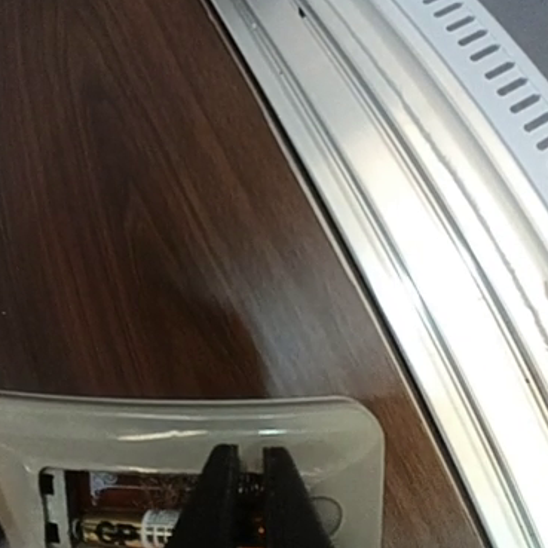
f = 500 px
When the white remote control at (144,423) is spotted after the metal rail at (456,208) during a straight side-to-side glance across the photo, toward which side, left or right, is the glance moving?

Left

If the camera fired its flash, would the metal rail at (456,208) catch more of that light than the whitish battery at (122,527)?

No

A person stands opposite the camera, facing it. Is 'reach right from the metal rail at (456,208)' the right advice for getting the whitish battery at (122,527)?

Yes

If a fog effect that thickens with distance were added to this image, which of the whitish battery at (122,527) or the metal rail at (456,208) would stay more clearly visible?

The whitish battery

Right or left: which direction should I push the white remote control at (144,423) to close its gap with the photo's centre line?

Right

